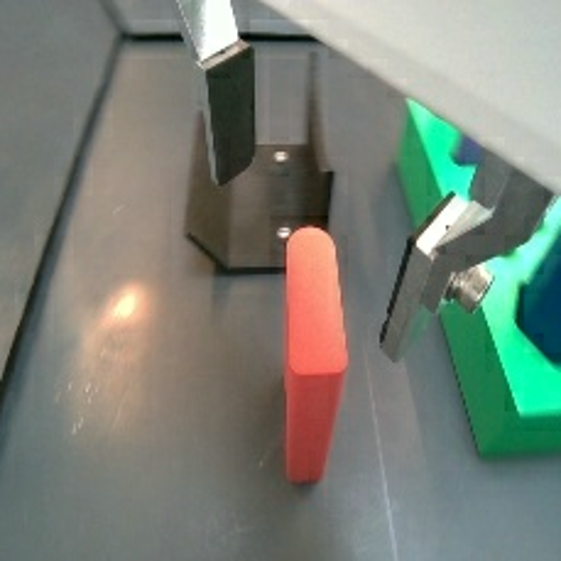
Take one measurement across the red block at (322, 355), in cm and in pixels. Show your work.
Physical size ≈ 2.4 cm
Opposite edges: (287, 355), (346, 355)
Size in the image = 346 - 287 = 59 px
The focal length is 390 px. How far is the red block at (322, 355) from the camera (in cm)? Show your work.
Depth = focal length · physical size / size in the image = 390 · 2.4 / 59 = 15.9 cm
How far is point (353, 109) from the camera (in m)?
0.416
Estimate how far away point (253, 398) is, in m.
0.260
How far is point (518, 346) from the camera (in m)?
0.222
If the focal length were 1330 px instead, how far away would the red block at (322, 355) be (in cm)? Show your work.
Depth = focal length · physical size / size in the image = 1330 · 2.4 / 59 = 54.1 cm
